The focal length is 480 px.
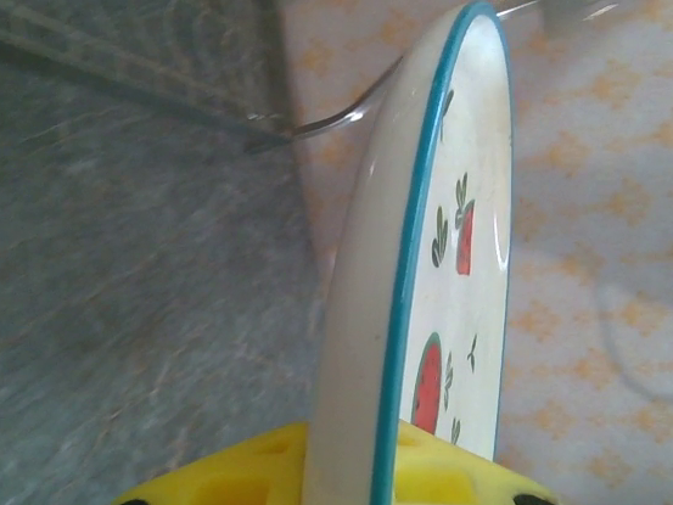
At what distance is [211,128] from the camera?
0.515 meters

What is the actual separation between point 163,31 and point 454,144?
35.0cm

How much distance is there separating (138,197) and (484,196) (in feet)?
1.047

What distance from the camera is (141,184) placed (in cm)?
41.7

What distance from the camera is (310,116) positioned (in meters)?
0.736

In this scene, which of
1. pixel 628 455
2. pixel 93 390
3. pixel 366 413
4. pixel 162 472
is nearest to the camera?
pixel 366 413

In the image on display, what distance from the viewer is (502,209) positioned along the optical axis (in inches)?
8.12

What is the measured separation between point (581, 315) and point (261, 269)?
1.386 ft

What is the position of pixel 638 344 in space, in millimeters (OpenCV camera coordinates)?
(388, 119, 605)

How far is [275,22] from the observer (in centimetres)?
58.7

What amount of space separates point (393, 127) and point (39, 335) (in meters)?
0.330

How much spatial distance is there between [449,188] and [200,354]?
1.173ft

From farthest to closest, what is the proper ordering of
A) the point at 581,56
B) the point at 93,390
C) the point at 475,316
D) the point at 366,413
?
the point at 581,56
the point at 93,390
the point at 475,316
the point at 366,413

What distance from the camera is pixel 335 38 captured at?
70.1 cm

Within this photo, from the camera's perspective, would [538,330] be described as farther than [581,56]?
Yes

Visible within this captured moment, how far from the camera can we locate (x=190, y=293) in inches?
17.87

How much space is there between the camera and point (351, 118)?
521mm

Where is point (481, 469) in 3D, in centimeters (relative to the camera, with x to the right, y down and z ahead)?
(2.1, 3.2, 6.9)

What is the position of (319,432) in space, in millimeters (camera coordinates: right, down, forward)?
(-2, 23, 60)

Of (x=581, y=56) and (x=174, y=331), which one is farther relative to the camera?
(x=581, y=56)

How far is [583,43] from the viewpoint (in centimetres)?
57.8

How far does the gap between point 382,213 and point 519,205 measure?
621 millimetres

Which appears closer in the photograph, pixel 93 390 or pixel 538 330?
pixel 93 390
